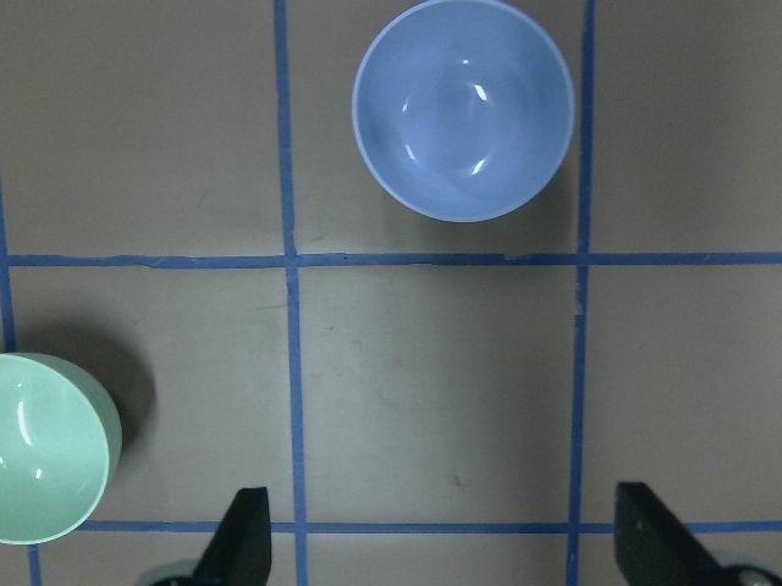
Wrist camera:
[request] Left or right: which lateral move takes the gripper toward the green bowl located at (61, 432)?
[reply] Left.
[request] hey, in this photo is the blue bowl located at (462, 90) on the left or right side of the green bowl located at (61, 432)?
[reply] Right.
[request] In the image, to move the blue bowl located at (462, 90) to the green bowl located at (61, 432), is the direction down or up?
[reply] Down.
[request] Would the gripper's fingertips be past the green bowl located at (61, 432) after a 0.6 metres push forward?
[reply] Yes.
